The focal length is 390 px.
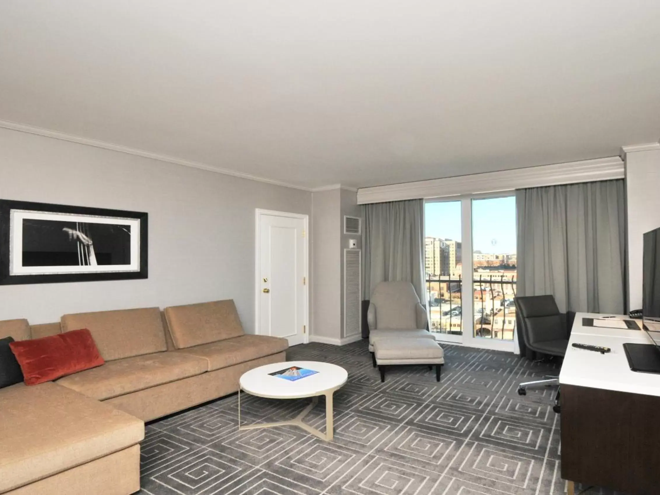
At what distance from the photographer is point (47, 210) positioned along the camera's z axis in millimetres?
3526

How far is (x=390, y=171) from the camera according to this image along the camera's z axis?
5064 millimetres

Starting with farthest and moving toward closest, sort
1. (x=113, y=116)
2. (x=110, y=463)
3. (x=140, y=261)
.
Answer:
(x=140, y=261), (x=113, y=116), (x=110, y=463)

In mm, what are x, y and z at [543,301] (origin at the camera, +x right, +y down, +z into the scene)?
(2385, 602, 4199)

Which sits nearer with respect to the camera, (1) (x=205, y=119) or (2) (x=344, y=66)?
(2) (x=344, y=66)

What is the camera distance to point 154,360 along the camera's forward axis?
11.6 feet

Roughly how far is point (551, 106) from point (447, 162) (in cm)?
175

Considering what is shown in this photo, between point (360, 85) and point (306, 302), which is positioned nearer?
point (360, 85)

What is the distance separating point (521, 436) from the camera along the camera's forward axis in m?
2.78

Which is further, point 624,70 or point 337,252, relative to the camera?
point 337,252

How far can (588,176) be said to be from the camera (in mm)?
4369

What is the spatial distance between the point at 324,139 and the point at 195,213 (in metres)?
1.89

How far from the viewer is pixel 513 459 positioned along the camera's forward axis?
249 centimetres

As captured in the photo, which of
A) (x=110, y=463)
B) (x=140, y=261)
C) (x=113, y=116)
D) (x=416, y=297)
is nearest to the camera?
(x=110, y=463)

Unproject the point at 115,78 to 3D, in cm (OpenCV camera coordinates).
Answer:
(-132, -105, 251)

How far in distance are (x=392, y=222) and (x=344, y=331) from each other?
1.87 m

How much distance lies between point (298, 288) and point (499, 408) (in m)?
3.37

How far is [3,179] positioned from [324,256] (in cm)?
385

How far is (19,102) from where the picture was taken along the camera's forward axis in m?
2.91

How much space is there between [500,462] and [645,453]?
3.11ft

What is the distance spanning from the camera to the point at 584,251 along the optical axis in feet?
15.0

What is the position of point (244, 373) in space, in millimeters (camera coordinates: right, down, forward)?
(-742, 1113, 3504)

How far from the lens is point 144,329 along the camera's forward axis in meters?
3.85
